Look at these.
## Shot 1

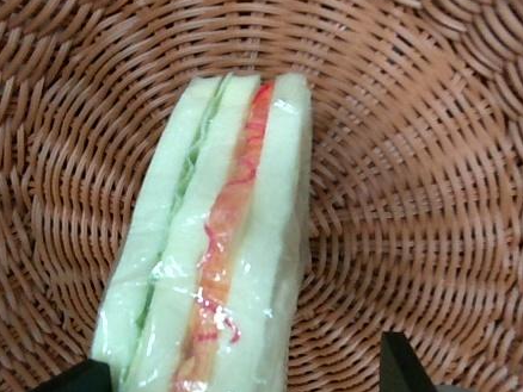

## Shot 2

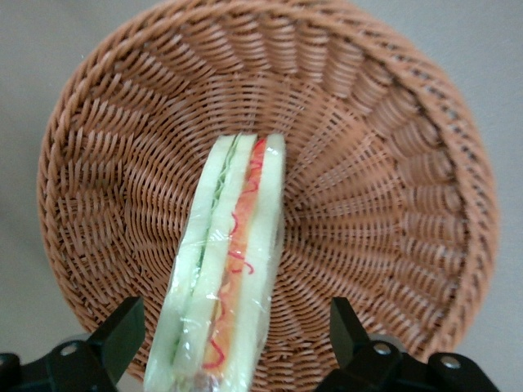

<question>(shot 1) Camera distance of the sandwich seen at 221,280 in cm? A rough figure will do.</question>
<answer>Around 12 cm.</answer>
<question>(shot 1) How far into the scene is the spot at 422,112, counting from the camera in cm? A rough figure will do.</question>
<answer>Around 18 cm.</answer>
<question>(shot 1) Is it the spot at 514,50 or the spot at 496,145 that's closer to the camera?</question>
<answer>The spot at 514,50.</answer>
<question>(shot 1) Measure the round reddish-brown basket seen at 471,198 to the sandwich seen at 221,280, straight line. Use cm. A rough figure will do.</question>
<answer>Around 11 cm.</answer>
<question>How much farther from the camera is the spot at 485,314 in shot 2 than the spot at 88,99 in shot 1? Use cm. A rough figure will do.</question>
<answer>4 cm.</answer>
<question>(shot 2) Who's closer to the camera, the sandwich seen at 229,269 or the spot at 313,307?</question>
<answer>The sandwich seen at 229,269.</answer>
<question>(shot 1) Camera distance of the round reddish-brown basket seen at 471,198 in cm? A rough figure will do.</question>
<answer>Around 18 cm.</answer>
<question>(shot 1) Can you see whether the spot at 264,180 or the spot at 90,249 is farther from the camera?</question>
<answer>The spot at 90,249.</answer>
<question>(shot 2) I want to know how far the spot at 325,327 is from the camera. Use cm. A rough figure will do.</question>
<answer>Around 25 cm.</answer>
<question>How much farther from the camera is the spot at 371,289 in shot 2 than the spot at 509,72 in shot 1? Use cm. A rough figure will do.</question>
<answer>8 cm.</answer>
